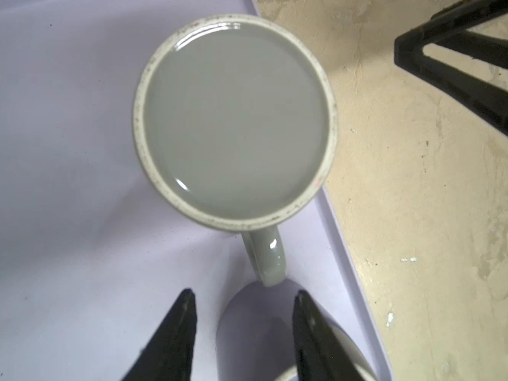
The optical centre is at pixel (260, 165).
### How would the fingertips need to move, in centimetres along the camera axes x right, y down, z forward, to reach the grey mug? Give x, y, z.
[-0.4, -6.4, 0.1]

